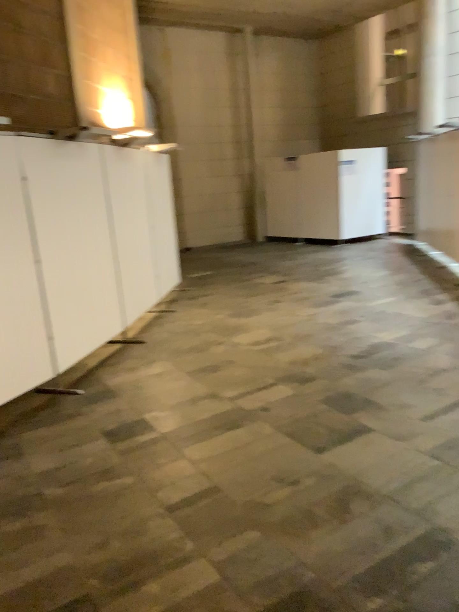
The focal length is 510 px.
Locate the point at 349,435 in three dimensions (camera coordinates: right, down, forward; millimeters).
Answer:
(705, 778, 3043)

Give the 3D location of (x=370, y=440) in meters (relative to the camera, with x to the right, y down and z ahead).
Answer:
(0.81, 0.79, 2.97)

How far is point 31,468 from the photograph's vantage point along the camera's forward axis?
2.94m

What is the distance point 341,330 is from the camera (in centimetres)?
497

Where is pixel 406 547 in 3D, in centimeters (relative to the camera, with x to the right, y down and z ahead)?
(73, 100, 212)

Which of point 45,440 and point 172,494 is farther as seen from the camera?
point 45,440

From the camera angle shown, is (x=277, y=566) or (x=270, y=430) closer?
(x=277, y=566)

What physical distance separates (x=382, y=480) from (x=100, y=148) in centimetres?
367

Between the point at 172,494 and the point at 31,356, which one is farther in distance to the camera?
the point at 31,356

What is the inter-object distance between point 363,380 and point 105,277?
2.50m

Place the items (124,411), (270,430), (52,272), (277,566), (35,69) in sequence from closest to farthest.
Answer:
1. (277,566)
2. (270,430)
3. (124,411)
4. (52,272)
5. (35,69)

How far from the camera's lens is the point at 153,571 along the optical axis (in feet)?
6.85

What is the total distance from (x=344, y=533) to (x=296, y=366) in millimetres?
2035

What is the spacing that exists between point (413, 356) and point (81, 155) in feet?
10.7

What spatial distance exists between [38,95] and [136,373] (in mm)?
2469

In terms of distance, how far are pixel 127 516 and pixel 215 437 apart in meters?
0.82

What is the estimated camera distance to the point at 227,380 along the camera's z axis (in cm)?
402

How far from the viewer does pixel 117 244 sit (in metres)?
4.99

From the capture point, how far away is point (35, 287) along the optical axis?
3.79 meters

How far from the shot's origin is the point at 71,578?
209 cm

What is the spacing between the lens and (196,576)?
2.04m

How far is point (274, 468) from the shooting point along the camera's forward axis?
9.04 feet

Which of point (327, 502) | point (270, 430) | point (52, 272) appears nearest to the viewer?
point (327, 502)
